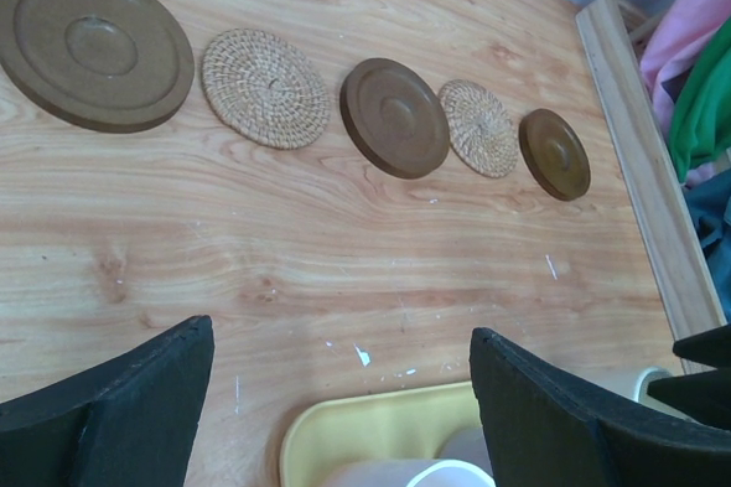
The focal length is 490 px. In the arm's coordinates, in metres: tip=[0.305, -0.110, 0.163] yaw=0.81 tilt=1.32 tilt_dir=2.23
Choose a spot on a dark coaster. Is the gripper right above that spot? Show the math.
Dark coaster: at (393, 114)
Spot straight below the gripper: (202, 396)
Gap right in the image ≈ 0.124 m
Gap up in the image ≈ 0.247 m
Image right, in the arm's axes = (cos(yaw), sin(yaw)) = (cos(0.81), sin(0.81)) = (0.689, 0.724)
Image up, in the arm's axes = (-sin(yaw), cos(yaw)) = (-0.724, 0.689)
Move = gap right * image right + gap up * image up = 0.124 * (0.689, 0.724) + 0.247 * (-0.724, 0.689) = (-0.093, 0.260) m
Target = tip + move = (0.305, -0.110) + (-0.093, 0.260) = (0.212, 0.150) m
Length of the move = sqrt((-0.093)^2 + 0.260^2) = 0.276 m
Lined up (within 0.02 m)? 0.276 >= 0.02, so no
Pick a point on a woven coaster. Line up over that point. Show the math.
Woven coaster: at (264, 89)
Spot straight below the gripper: (202, 396)
Gap right in the image ≈ 0.010 m
Gap up in the image ≈ 0.217 m
Image right, in the arm's axes = (cos(yaw), sin(yaw)) = (cos(0.81), sin(0.81)) = (0.689, 0.724)
Image up, in the arm's axes = (-sin(yaw), cos(yaw)) = (-0.724, 0.689)
Move = gap right * image right + gap up * image up = 0.010 * (0.689, 0.724) + 0.217 * (-0.724, 0.689) = (-0.150, 0.157) m
Target = tip + move = (0.305, -0.110) + (-0.150, 0.157) = (0.155, 0.047) m
Length of the move = sqrt((-0.150)^2 + 0.157^2) = 0.217 m
Lined up before moving (within 0.02 m)? 0.217 >= 0.02, so no
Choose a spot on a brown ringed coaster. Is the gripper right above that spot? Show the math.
Brown ringed coaster: at (88, 45)
Spot straight below the gripper: (202, 396)
Gap right in the image ≈ -0.102 m
Gap up in the image ≈ 0.193 m
Image right, in the arm's axes = (cos(yaw), sin(yaw)) = (cos(0.81), sin(0.81)) = (0.689, 0.724)
Image up, in the arm's axes = (-sin(yaw), cos(yaw)) = (-0.724, 0.689)
Move = gap right * image right + gap up * image up = -0.102 * (0.689, 0.724) + 0.193 * (-0.724, 0.689) = (-0.210, 0.059) m
Target = tip + move = (0.305, -0.110) + (-0.210, 0.059) = (0.095, -0.051) m
Length of the move = sqrt((-0.210)^2 + 0.059^2) = 0.218 m
Lined up (within 0.02 m)? 0.218 >= 0.02, so no
